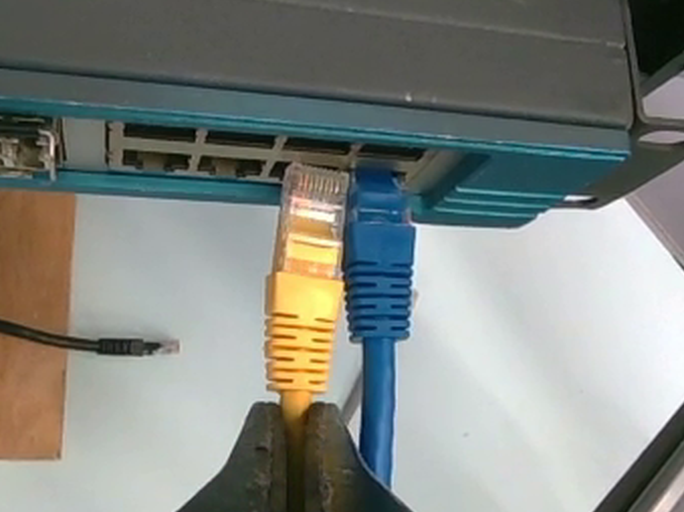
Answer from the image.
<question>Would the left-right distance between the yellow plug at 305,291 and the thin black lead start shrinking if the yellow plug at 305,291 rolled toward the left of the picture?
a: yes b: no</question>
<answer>a</answer>
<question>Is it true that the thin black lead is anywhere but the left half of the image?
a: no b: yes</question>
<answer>a</answer>
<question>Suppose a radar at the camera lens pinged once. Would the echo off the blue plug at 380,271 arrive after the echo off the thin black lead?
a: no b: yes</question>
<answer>a</answer>
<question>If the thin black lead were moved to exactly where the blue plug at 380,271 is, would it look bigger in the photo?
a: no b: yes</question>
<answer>b</answer>
